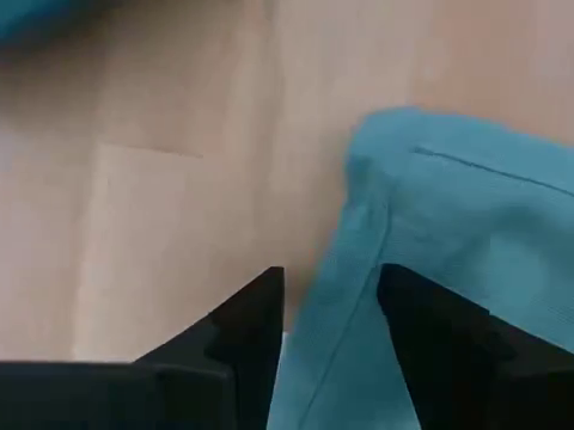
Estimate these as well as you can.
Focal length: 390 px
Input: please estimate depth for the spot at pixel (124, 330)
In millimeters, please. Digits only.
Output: 110
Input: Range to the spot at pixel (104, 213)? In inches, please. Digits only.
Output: 4.3
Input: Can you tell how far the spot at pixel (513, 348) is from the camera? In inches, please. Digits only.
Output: 2.4
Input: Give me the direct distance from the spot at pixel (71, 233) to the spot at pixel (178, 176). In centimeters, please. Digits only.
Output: 3.5
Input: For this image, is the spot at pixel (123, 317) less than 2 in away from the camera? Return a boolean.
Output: false
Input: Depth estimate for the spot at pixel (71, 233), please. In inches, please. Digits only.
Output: 4.4
